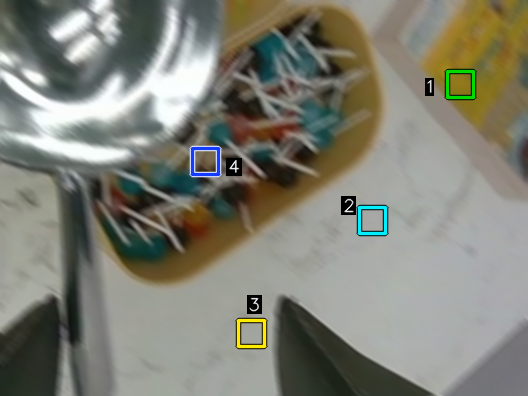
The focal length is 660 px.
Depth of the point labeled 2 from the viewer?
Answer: Around 0.485 m
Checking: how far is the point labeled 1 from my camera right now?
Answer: Around 0.467 m
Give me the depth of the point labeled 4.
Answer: Around 0.377 m
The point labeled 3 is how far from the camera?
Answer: Around 0.449 m
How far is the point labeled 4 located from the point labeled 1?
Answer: Around 0.196 m
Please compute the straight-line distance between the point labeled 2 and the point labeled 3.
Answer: Around 0.121 m
